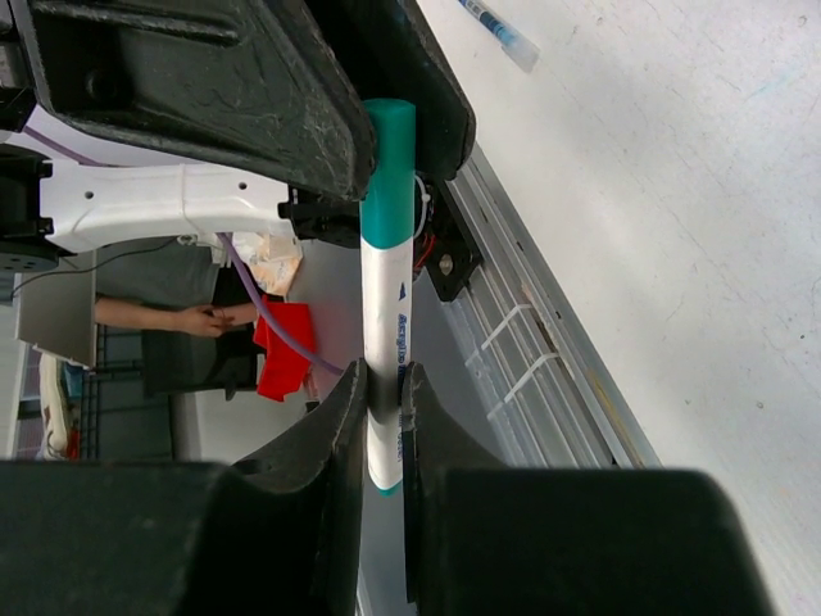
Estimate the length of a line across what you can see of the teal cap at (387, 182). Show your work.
True span ≈ 3.2 cm
Edge pixels: (386, 248), (389, 99)
Apparent span = √((389 − 386)² + (248 − 99)²) = 149 px
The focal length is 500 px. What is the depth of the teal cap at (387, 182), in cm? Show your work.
Depth = focal length × true span / apparent span = 500 × 3.2 / 149 = 10.7 cm
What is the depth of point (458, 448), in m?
0.084
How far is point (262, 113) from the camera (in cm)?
8.7
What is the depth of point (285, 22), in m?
0.081
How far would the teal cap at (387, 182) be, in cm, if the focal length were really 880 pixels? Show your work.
Depth = focal length × true span / apparent span = 880 × 3.2 / 149 = 18.9 cm
